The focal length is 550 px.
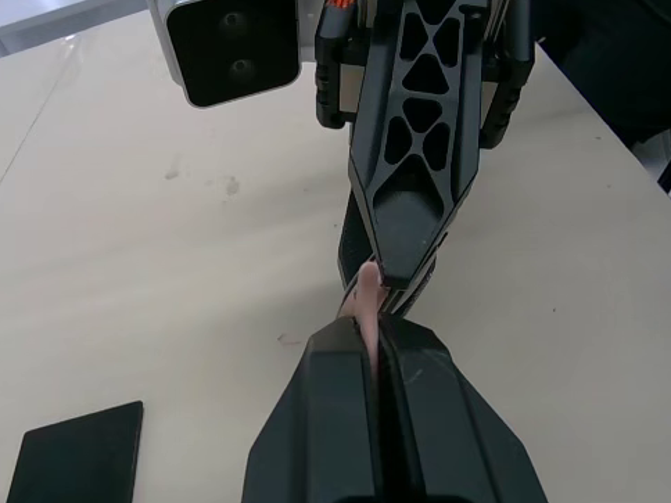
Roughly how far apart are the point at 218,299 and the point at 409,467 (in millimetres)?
226

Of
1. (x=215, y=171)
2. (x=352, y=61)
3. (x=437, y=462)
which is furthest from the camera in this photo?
(x=215, y=171)

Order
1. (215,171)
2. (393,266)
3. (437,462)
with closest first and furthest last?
(437,462)
(393,266)
(215,171)

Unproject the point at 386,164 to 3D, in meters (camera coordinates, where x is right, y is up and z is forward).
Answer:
(0.011, 0.019, 0.121)

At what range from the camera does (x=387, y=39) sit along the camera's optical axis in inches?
5.38

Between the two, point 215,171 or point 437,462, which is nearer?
point 437,462

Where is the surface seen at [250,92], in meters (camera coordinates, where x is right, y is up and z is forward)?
(-0.028, 0.052, 0.181)

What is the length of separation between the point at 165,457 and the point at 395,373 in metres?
0.177

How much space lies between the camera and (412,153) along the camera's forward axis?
0.120 m

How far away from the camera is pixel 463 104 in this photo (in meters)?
0.130

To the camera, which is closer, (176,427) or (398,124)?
(398,124)

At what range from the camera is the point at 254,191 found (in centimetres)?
34.3

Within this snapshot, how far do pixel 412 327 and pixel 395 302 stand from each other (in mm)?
31

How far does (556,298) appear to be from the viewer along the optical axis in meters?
0.227

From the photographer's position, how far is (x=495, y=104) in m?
0.161

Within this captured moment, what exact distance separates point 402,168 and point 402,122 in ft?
0.034

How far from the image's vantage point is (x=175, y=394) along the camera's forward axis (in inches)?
9.48

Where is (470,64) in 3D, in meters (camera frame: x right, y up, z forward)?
(0.033, 0.045, 0.134)

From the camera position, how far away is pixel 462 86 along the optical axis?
0.132m

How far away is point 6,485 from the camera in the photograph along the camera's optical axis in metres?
0.226

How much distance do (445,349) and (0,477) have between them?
0.784 feet

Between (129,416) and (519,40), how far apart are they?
20.8 cm

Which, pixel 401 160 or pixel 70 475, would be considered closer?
pixel 401 160
